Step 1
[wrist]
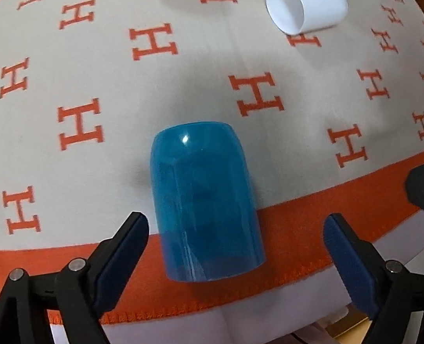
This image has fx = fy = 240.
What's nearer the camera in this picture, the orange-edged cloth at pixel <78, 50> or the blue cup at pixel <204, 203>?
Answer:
blue cup
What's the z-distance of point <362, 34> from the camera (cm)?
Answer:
26.2
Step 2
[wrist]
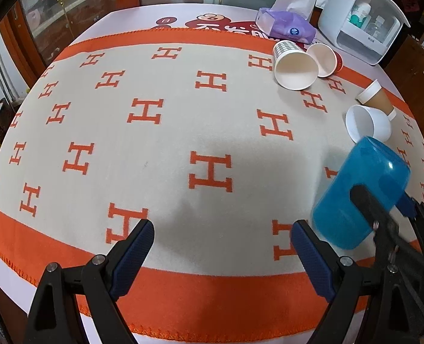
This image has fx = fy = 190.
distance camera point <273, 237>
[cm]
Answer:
17.8
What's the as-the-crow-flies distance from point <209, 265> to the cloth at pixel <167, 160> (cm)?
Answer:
12.0
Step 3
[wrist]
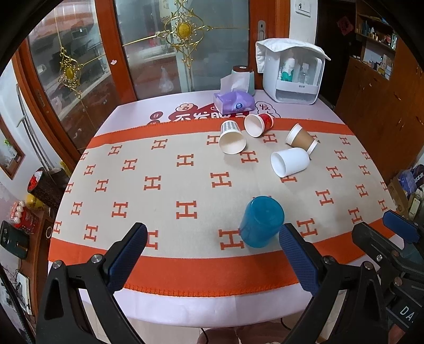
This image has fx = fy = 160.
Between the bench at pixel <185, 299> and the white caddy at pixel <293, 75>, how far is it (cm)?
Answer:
84.1
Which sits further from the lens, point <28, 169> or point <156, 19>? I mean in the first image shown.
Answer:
point <156, 19>
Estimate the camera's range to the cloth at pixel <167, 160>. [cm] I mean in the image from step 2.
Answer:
20.3
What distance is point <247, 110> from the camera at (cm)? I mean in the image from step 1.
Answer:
22.2
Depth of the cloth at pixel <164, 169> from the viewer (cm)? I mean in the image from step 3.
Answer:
42.9
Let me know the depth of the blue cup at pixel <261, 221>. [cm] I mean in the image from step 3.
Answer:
22.7
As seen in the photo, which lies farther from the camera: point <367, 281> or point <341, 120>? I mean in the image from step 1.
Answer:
point <341, 120>
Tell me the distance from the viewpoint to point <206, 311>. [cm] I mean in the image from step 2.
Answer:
14.3
